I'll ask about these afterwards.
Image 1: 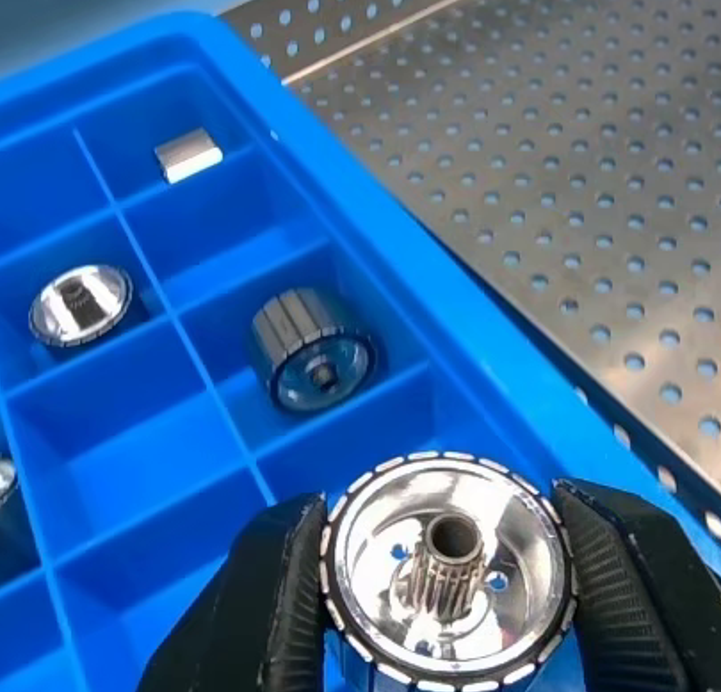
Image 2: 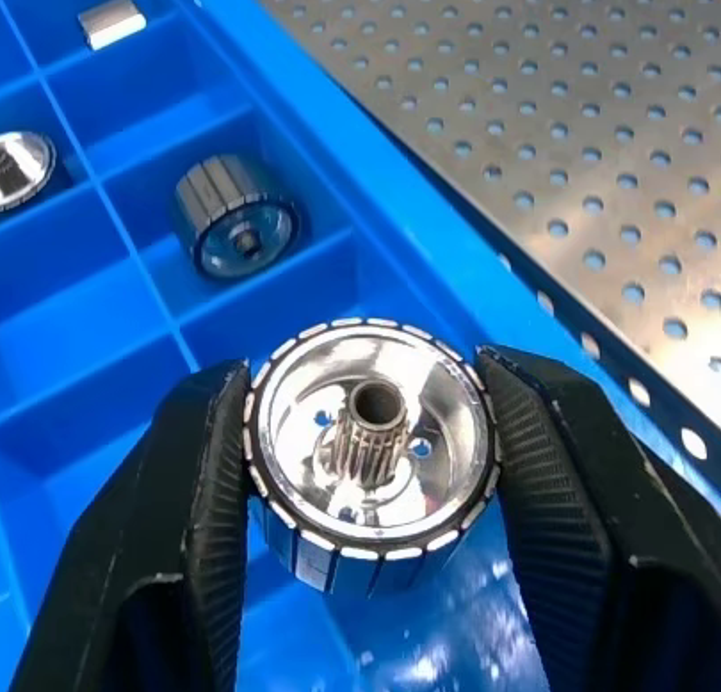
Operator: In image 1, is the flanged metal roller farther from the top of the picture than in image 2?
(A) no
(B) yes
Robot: B
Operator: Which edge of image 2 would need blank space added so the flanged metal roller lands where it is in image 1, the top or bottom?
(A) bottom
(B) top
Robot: B
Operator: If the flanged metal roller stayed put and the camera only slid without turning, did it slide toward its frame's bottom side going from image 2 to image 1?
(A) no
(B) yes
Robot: A
